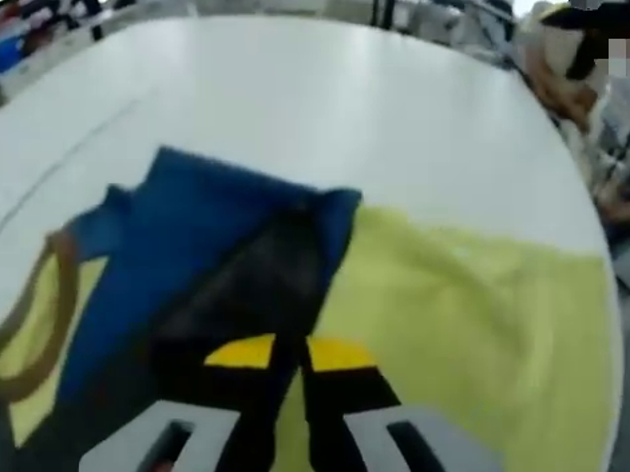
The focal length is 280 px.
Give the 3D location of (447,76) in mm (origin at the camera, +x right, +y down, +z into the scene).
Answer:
(209, -237, 352)

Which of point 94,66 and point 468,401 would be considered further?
point 94,66

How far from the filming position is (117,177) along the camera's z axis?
0.614ft

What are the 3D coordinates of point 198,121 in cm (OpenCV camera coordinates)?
(-10.8, -10.8, 23.5)

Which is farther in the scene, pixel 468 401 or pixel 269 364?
pixel 468 401

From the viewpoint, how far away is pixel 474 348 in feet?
0.416

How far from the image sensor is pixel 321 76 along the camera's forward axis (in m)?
0.303

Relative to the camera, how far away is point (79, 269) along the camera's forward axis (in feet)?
0.433

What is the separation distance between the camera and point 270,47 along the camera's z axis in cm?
37.1

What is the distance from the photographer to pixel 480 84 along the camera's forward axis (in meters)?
0.356

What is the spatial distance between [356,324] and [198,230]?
3.90 inches

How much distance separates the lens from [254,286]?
13.0 cm

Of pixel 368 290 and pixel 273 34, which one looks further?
pixel 273 34

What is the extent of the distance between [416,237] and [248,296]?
0.333 ft

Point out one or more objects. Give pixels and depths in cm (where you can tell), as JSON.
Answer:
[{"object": "folded garment", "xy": [210, 266], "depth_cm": 14.1}, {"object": "brown ribbed collar", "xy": [30, 333]}]

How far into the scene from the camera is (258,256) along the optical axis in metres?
0.139

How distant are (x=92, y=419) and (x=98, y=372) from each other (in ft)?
0.087
